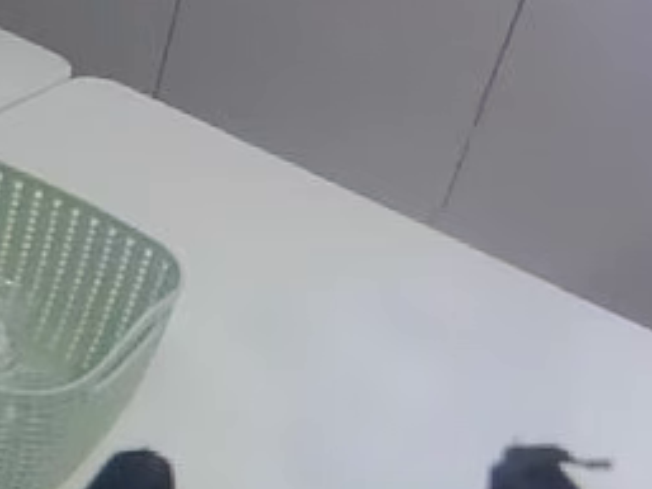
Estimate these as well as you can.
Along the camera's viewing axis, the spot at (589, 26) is 129.7 cm out.
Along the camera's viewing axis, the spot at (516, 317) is 83.5 cm out.
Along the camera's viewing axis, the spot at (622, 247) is 139.9 cm out.
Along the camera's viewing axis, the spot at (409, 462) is 67.3 cm out.
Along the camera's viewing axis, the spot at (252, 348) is 71.9 cm out.
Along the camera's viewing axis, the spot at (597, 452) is 73.2 cm out.
